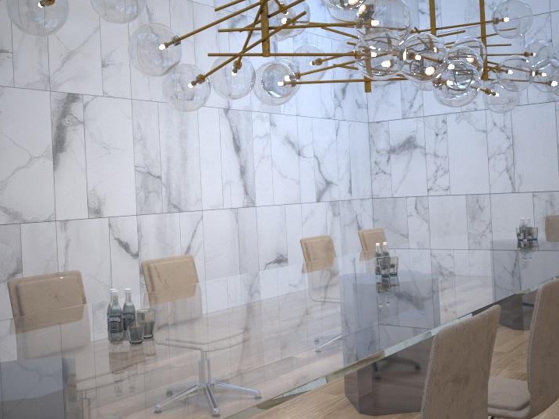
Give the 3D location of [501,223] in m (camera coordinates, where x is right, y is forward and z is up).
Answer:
(3.25, 10.09, -0.20)

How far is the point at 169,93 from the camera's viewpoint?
12.9 feet

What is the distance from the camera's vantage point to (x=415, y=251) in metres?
6.11

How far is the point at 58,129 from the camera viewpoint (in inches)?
264

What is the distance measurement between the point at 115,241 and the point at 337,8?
15.4 feet

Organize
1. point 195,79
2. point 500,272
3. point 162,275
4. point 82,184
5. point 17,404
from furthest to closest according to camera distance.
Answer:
point 82,184 > point 162,275 > point 500,272 > point 195,79 > point 17,404

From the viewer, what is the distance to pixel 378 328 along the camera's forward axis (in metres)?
2.88

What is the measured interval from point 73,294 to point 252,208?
484 centimetres

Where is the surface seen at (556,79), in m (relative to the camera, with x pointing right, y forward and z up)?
(2.25, 5.55, 1.06)

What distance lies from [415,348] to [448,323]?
1.51 metres

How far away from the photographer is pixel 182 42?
8.03 m

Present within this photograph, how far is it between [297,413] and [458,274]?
1360 mm

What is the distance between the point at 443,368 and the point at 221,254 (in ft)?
21.5

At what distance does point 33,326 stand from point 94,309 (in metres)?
0.46

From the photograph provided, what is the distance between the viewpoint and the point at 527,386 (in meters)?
3.23

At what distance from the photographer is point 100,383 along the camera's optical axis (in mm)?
2235

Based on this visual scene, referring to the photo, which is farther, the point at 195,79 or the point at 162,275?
the point at 162,275

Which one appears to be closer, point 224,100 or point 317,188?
point 224,100

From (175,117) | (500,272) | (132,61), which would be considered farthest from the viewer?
(175,117)

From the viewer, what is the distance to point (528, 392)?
123 inches

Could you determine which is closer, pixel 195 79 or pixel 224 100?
pixel 195 79

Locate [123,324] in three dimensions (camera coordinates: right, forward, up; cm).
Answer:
(-64, 287, -47)

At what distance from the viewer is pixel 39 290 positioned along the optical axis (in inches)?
161
